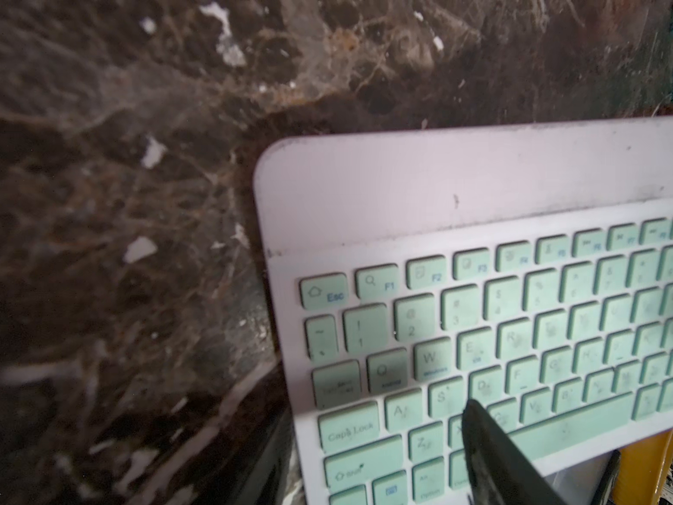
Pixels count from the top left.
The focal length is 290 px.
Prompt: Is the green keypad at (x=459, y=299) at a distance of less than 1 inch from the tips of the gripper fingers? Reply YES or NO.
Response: NO

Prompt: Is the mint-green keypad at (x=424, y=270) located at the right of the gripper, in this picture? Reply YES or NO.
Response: YES

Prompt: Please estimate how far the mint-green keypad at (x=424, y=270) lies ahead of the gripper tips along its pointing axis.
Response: around 0.5 inches

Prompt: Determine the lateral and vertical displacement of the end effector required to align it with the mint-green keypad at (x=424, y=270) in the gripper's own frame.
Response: 0.6 inches right, 1.7 inches up

